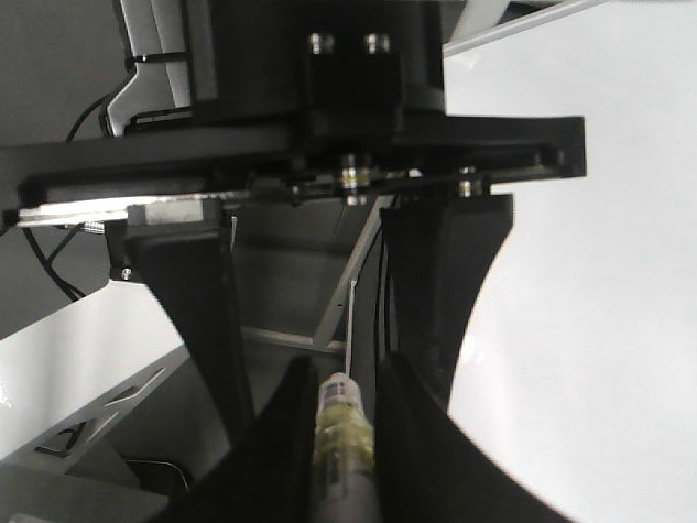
<question>in the picture how much farther away point 628,200 is than point 275,75</question>
<answer>266 mm</answer>
<question>in the picture how much farther away point 666,335 is than point 219,244</question>
<answer>205 mm</answer>
<question>in the picture how much farther away point 633,326 is than point 295,184</question>
<answer>201 mm</answer>
<question>Give me the range from the camera to point 247,132.</question>
<answer>113 mm</answer>
